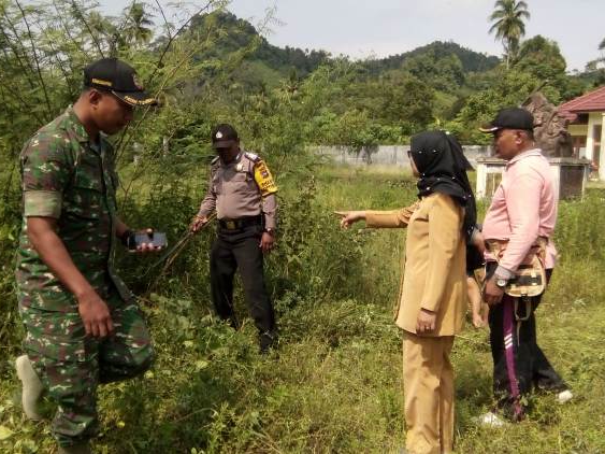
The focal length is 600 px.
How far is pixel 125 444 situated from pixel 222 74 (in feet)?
9.47

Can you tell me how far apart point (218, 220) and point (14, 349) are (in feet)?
5.39

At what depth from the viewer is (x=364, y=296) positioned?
220 inches

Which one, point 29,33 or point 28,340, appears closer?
point 28,340

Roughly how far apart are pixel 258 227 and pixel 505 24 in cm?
5989

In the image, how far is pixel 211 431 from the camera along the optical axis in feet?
9.81

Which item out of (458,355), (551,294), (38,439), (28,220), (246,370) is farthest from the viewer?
(551,294)

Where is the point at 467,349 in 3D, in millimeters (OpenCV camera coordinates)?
(1279, 943, 4642)

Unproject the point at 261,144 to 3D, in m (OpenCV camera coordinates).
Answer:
(-0.37, -0.74, 5.40)

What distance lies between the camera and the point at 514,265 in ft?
10.7

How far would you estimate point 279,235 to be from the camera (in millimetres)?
5389

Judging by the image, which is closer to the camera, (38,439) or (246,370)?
(38,439)

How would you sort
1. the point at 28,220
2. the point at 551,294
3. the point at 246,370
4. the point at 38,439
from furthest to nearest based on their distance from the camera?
the point at 551,294, the point at 246,370, the point at 38,439, the point at 28,220

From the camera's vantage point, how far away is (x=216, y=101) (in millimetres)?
5028

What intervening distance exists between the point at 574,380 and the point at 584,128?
2588cm

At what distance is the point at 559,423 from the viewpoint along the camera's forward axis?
136 inches

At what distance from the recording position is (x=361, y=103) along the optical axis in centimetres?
3866

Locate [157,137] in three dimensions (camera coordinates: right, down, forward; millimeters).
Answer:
(-1089, -673, 4482)

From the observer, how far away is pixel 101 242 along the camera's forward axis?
8.46 ft

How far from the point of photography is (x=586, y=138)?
26.7 metres

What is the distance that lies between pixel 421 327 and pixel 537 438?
1055 mm

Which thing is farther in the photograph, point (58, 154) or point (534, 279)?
point (534, 279)

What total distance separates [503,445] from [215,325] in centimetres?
178
